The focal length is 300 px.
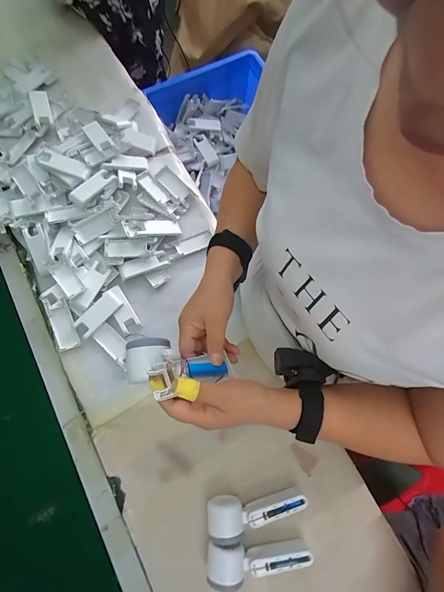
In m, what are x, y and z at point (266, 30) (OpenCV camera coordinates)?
(0.191, -1.159, 1.338)

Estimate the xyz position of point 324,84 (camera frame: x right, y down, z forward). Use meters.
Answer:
(0.075, -0.154, 0.224)

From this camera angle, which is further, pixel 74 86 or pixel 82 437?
pixel 74 86

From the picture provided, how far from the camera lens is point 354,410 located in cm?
33.2

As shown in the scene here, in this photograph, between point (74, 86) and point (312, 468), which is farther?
point (74, 86)

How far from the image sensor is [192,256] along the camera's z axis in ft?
2.14

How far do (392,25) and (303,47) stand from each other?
2.46 inches

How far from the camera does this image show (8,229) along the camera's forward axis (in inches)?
24.03

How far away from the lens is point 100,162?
0.65 meters

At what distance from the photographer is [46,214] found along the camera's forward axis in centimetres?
61.1

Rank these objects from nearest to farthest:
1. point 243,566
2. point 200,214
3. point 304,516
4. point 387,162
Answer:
point 387,162, point 243,566, point 304,516, point 200,214

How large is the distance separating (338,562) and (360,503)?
0.335ft

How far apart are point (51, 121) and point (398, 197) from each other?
803mm

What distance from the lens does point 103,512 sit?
0.51m

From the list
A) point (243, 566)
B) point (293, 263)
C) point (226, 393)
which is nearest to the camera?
point (293, 263)

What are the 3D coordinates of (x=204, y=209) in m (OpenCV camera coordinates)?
(-0.040, -0.194, 0.680)

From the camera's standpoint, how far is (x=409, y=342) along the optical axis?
222 mm

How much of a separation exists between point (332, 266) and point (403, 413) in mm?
191

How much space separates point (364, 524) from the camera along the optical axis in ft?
1.72

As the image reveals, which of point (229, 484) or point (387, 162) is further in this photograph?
point (229, 484)

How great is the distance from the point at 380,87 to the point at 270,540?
2.090ft

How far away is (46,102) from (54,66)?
0.313 ft

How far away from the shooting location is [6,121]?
2.230 feet
